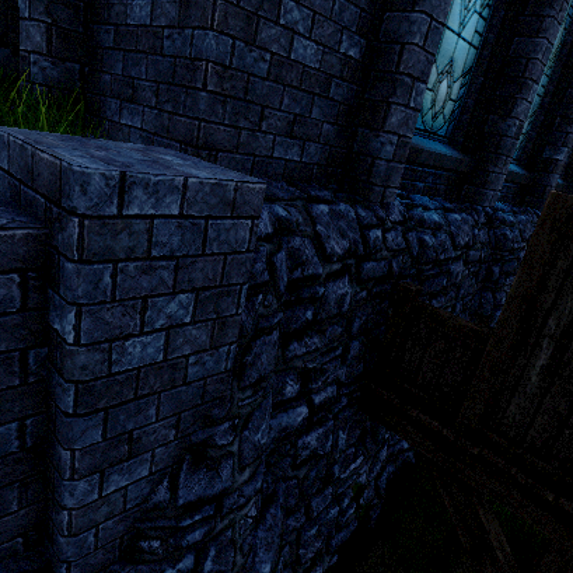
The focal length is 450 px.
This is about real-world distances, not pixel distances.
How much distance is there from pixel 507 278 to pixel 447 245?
10.0ft

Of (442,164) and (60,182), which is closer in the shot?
(60,182)

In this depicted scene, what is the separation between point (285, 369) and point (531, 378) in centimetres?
203

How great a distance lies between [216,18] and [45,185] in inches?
72.3

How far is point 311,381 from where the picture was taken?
396cm

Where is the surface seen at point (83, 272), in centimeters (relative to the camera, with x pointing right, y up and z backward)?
(-82, 5, -182)

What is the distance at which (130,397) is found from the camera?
87.2 inches

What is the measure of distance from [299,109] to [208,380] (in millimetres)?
2445

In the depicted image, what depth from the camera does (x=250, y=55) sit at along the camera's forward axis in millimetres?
3292

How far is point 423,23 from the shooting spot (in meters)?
3.89

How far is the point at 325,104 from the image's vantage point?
4030mm

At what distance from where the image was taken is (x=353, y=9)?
3854 mm

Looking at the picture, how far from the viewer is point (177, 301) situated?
2.20 meters

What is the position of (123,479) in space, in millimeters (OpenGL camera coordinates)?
(-875, -1046, -2389)

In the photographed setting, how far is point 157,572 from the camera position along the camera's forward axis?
2.63 meters

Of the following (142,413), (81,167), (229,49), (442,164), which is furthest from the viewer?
(442,164)

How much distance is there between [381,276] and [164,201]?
295 cm

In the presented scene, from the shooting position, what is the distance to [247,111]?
345cm

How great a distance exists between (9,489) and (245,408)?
1.33 metres

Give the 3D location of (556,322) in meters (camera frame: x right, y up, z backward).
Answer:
(2.11, -0.29, -3.48)

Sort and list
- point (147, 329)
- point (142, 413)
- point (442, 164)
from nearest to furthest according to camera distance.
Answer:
point (147, 329), point (142, 413), point (442, 164)
